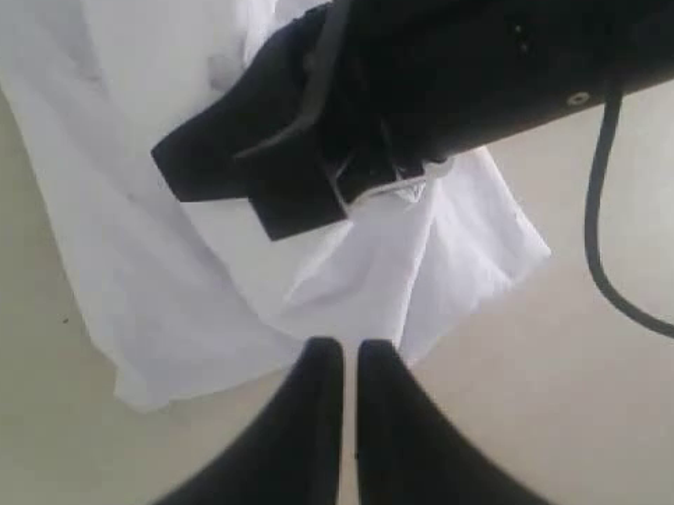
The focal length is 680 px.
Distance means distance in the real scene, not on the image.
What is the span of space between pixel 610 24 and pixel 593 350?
0.802 ft

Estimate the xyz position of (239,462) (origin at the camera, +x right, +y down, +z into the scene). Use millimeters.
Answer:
(-11, 23, 76)

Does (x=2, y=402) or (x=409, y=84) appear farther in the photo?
(x=2, y=402)

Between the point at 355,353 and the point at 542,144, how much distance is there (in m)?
0.328

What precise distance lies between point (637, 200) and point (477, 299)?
136mm

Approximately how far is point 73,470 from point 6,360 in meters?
0.050

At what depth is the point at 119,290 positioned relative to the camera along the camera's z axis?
29.8 centimetres

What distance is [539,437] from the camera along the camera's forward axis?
13.43 inches

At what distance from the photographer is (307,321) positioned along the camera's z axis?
1.045ft

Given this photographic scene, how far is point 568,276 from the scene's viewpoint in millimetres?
379

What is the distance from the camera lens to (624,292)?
0.388 m

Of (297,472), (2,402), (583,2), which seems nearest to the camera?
(297,472)

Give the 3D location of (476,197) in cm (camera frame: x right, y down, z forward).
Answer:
(7.7, -3.0, 37.5)

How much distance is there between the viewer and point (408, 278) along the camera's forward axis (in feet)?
1.119

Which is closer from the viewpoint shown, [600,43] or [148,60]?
[600,43]

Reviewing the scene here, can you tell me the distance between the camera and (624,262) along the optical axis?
1.297 feet

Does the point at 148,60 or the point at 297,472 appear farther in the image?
the point at 148,60

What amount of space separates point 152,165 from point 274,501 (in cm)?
27.1

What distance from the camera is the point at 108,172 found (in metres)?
0.313

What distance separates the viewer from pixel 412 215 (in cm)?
35.3

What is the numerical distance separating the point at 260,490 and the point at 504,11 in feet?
0.448

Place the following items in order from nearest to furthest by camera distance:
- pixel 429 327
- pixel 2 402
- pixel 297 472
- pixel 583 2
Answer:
pixel 297 472 < pixel 583 2 < pixel 2 402 < pixel 429 327

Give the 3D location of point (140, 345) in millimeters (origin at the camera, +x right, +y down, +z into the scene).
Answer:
(-82, 39, 294)
